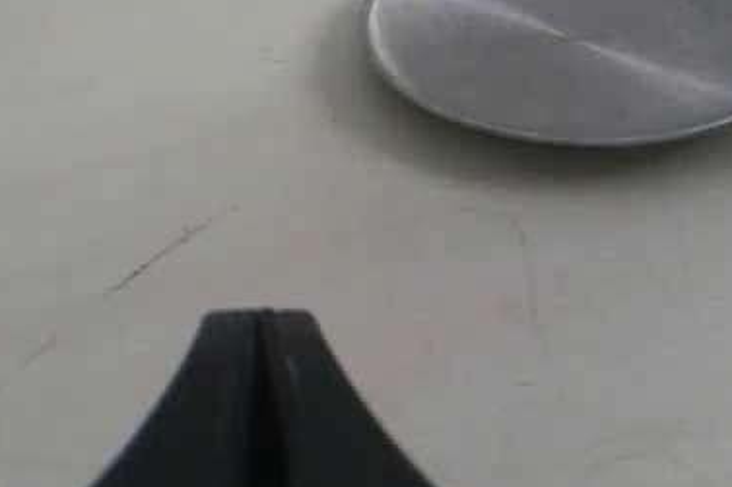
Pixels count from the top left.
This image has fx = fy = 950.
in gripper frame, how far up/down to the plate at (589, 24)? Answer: down: 4.6 centimeters
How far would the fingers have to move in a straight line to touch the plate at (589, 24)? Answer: 39.3 centimeters
